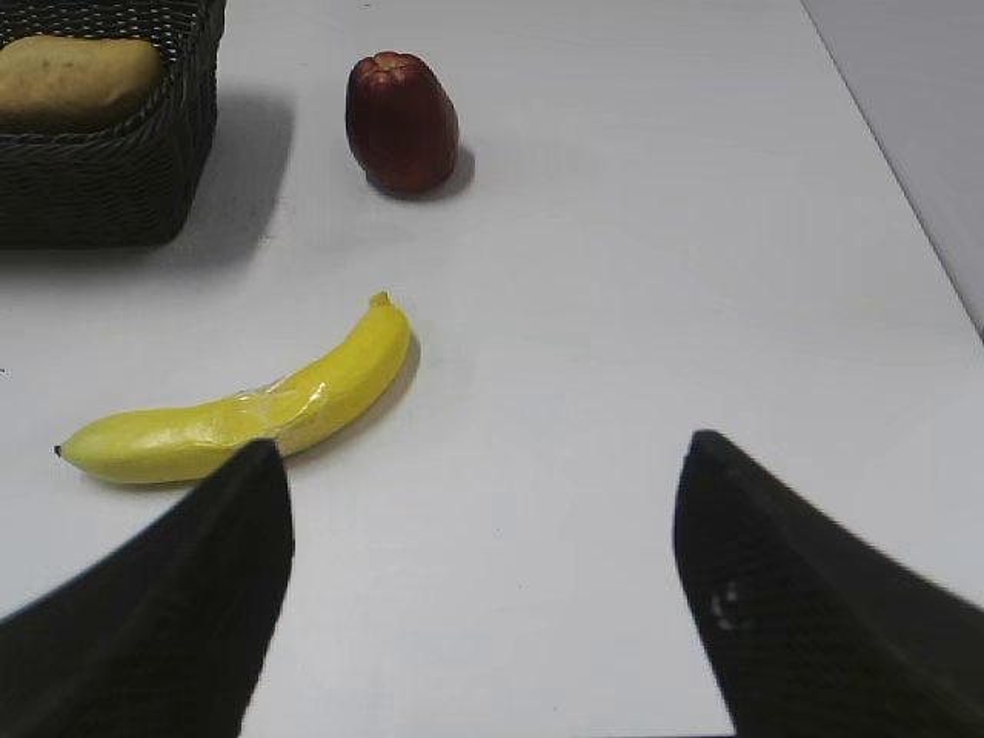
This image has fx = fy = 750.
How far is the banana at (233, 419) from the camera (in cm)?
35.9
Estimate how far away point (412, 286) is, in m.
0.45
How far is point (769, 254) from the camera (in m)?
0.46
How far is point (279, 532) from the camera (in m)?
0.11
